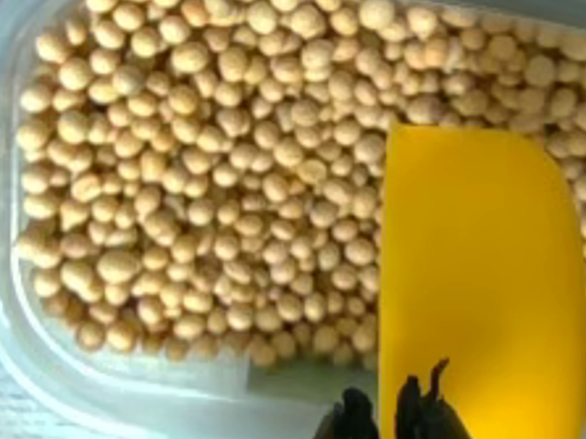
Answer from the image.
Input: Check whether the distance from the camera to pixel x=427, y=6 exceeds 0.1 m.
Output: Yes.
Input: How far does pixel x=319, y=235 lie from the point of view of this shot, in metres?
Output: About 0.207 m.
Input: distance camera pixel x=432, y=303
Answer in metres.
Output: About 0.123 m.
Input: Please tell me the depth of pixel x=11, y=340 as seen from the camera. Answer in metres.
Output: About 0.196 m.
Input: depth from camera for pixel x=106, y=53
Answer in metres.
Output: About 0.181 m.
